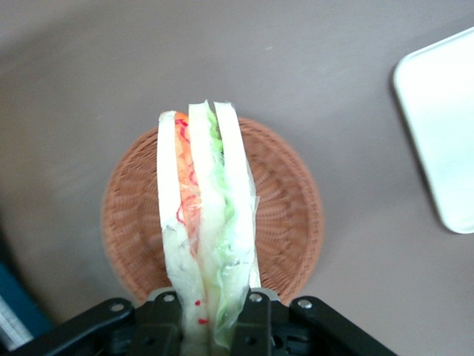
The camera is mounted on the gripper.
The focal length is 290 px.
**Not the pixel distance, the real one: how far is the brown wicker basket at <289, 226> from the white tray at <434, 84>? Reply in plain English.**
About 11 in.

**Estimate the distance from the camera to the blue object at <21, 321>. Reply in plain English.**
The blue object at <21, 321> sits about 14 in away.

